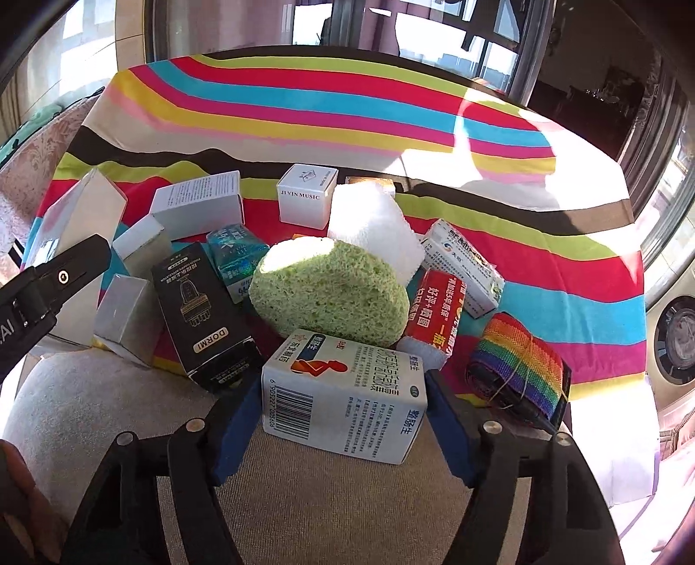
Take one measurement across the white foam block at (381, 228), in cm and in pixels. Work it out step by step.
True span ≈ 5.8 cm
Opposite edges: (333, 196), (424, 256)
Span in the image = √((424 − 333)² + (256 − 196)²) = 109 px
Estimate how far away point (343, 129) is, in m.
0.358
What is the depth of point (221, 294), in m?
0.131
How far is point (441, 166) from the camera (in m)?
0.335
